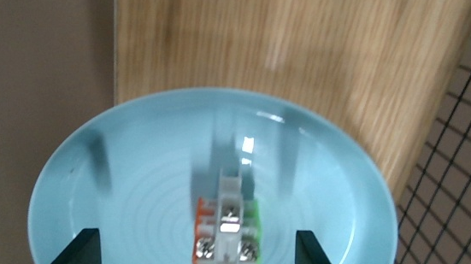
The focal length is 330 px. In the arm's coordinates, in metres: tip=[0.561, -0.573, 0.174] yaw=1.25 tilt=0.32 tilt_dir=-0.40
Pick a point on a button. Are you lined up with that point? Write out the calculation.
Button: pixel (225, 244)
Spot straight below the gripper: (198, 248)
Offset right in the image ≈ 0.014 m
Offset up in the image ≈ 0.017 m
Image right, in the arm's axes = (cos(yaw), sin(yaw)) = (cos(1.25), sin(1.25)) = (0.315, 0.949)
Image up, in the arm's axes = (-sin(yaw), cos(yaw)) = (-0.949, 0.315)
Move = offset right * image right + offset up * image up = 0.014 * (0.315, 0.949) + 0.017 * (-0.949, 0.315) = (-0.012, 0.019) m
Target = tip + move = (0.561, -0.573) + (-0.012, 0.019) = (0.549, -0.554) m
Distance to move = sqrt((-0.012)^2 + 0.019^2) = 0.022 m
Lined up (within 0.02 m)? 0.022 >= 0.02, so no
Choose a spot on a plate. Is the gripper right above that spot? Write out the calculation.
Plate: pixel (72, 163)
Spot straight below the gripper: (198, 248)
Offset right in the image ≈ -0.056 m
Offset up in the image ≈ 0.047 m
Image right, in the arm's axes = (cos(yaw), sin(yaw)) = (cos(1.25), sin(1.25)) = (0.315, 0.949)
Image up, in the arm's axes = (-sin(yaw), cos(yaw)) = (-0.949, 0.315)
Move = offset right * image right + offset up * image up = -0.056 * (0.315, 0.949) + 0.047 * (-0.949, 0.315) = (-0.062, -0.038) m
Target = tip + move = (0.561, -0.573) + (-0.062, -0.038) = (0.499, -0.611) m
Distance to move = sqrt((-0.062)^2 + (-0.038)^2) = 0.073 m
Lined up (within 0.02 m)? 0.073 >= 0.02, so no
